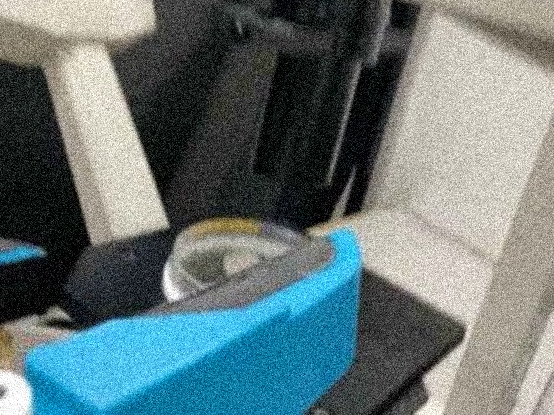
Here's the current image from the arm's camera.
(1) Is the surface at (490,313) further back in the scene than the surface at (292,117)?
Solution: no
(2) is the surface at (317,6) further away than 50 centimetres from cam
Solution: no
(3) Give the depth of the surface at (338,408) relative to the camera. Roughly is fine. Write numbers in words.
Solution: thirty-one centimetres
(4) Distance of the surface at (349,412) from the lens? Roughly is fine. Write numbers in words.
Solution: thirty centimetres
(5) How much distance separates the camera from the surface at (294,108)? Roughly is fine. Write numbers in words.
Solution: thirty-three centimetres
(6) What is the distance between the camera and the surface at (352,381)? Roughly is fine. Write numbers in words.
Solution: thirty-three centimetres
